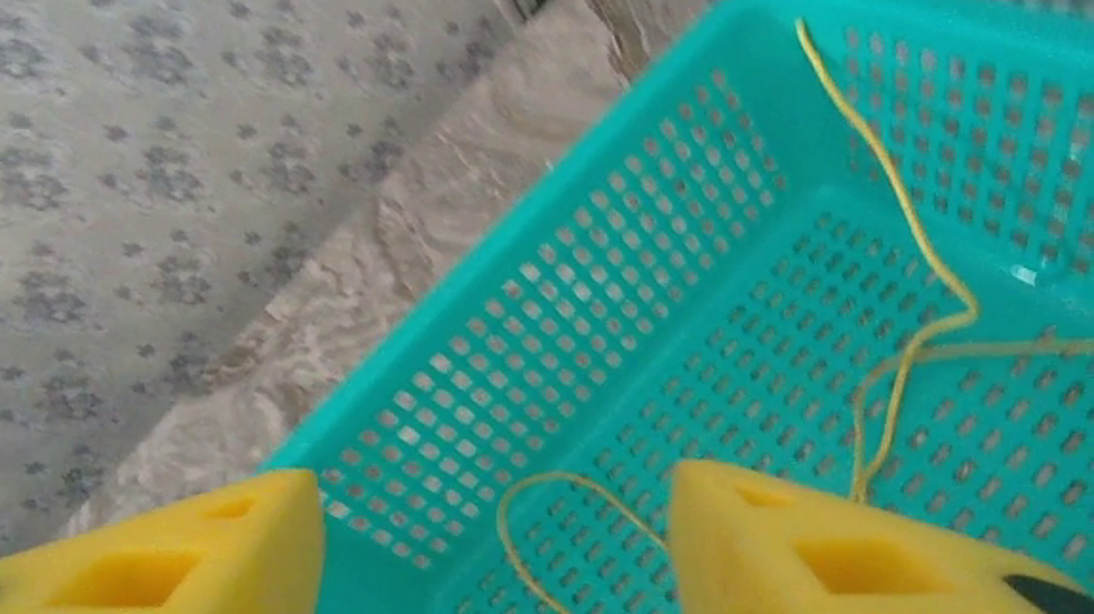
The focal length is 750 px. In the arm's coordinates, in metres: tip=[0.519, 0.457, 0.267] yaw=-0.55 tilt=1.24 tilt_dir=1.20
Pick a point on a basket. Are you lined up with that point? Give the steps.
Basket: pixel (638, 238)
Going straight down, the gripper lands: below the image
Offset right in the image ≈ -0.015 m
Offset up in the image ≈ 0.181 m
Image right, in the arm's axes = (cos(yaw), sin(yaw)) = (cos(-0.55), sin(-0.55)) = (0.853, -0.523)
Image up, in the arm's axes = (-sin(yaw), cos(yaw)) = (0.523, 0.853)
Move = offset right * image right + offset up * image up = -0.015 * (0.853, -0.523) + 0.181 * (0.523, 0.853) = (0.082, 0.162) m
Goal = tip + move = (0.519, 0.457) + (0.082, 0.162) = (0.601, 0.619) m
Distance to move = sqrt(0.082^2 + 0.162^2) = 0.182 m
Lined up (within 0.02 m)? 0.182 >= 0.02, so no
